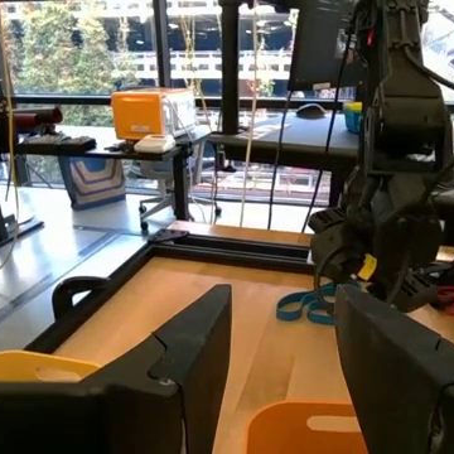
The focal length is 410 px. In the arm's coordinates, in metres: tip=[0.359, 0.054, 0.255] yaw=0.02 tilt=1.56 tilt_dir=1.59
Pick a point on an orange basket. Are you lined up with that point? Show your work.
Orange basket: at (294, 428)
Spot straight below the gripper: below the image
Gap right in the image ≈ 0.026 m
Gap up in the image ≈ 0.159 m
Image right, in the arm's axes = (cos(yaw), sin(yaw)) = (cos(0.02), sin(0.02)) = (1.000, 0.020)
Image up, in the arm's axes = (-sin(yaw), cos(yaw)) = (-0.020, 1.000)
Move = gap right × image right + gap up × image up = 0.026 × (1.000, 0.020) + 0.159 × (-0.020, 1.000) = (0.023, 0.160) m
Goal = tip + move = (0.359, 0.054) + (0.023, 0.160) = (0.382, 0.214) m
Distance to move = √(0.023² + 0.160²) = 0.162 m
Lined up (within 0.02 m)? 0.162 ≥ 0.02, so no
